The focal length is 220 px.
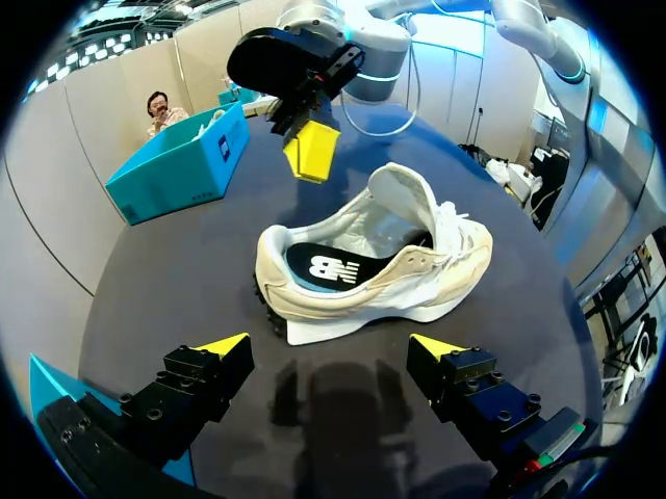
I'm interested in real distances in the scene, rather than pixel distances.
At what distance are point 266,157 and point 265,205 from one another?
0.687ft

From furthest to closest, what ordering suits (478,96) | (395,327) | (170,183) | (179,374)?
(478,96), (170,183), (395,327), (179,374)

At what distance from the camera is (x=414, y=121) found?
0.672 meters

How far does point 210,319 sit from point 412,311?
24.1 cm

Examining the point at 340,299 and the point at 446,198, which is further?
the point at 446,198

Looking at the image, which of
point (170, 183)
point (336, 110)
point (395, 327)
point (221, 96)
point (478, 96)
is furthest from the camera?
point (478, 96)

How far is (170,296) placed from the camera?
26.3 centimetres

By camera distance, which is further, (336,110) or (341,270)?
(336,110)

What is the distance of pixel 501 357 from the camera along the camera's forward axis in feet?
0.609

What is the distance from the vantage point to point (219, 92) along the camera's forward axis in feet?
5.691

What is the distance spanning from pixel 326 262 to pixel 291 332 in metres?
0.080

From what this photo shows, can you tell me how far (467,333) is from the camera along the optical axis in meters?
0.213

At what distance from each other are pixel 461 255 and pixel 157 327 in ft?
1.305

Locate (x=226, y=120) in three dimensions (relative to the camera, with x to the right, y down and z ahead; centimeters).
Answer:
(-25.3, -32.7, 41.6)

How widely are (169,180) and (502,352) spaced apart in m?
0.619

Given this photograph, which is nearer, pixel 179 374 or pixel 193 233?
pixel 179 374

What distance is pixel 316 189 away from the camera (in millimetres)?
394

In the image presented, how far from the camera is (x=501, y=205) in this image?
1.170 feet

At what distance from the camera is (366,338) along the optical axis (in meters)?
0.224

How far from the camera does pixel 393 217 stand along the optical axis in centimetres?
22.5

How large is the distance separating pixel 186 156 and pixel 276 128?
0.233m

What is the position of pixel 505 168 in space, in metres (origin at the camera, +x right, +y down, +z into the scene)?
(1.822, -0.899, 1.630)

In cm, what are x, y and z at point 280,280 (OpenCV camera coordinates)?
(-3.8, 1.9, 16.1)
